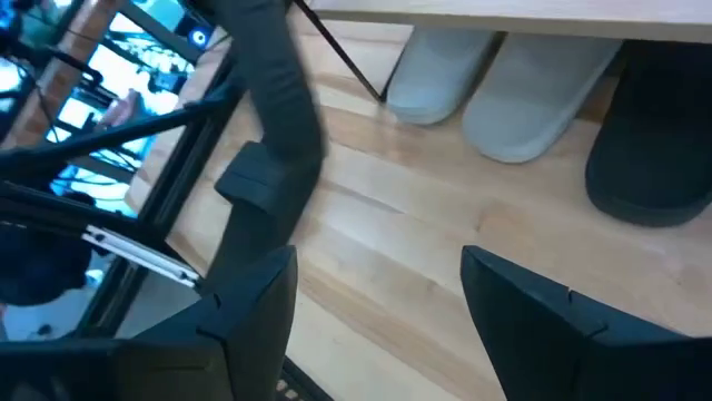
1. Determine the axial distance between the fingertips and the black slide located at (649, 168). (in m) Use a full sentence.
The fingertips would come level with the black slide located at (649, 168) after a forward move of 0.148 meters.
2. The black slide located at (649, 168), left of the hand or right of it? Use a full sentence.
Relative to the end effector, the black slide located at (649, 168) falls on the right.
